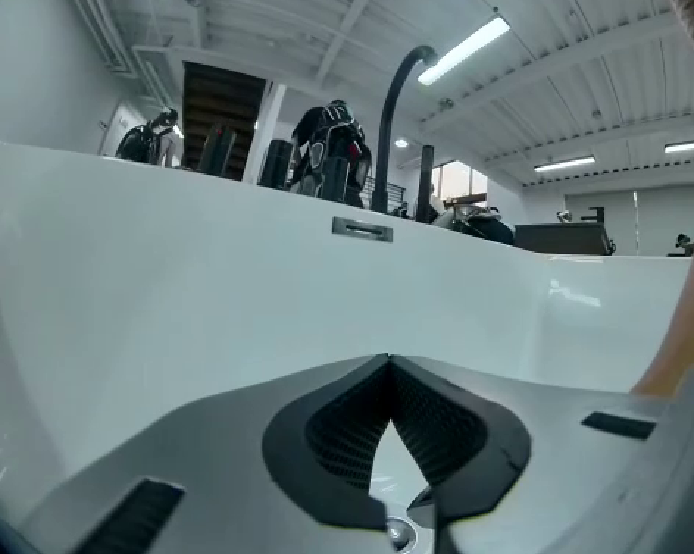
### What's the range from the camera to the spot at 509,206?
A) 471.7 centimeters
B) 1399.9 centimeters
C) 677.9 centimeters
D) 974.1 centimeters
A)

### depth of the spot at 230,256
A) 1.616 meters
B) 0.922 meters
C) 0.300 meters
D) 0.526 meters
C)

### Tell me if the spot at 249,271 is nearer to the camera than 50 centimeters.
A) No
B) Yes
B)

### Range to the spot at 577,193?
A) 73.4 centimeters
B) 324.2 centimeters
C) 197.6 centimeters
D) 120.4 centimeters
B)

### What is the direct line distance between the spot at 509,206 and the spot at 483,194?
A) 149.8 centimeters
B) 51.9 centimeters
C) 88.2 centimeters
C)

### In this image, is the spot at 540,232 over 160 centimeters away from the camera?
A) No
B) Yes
A)

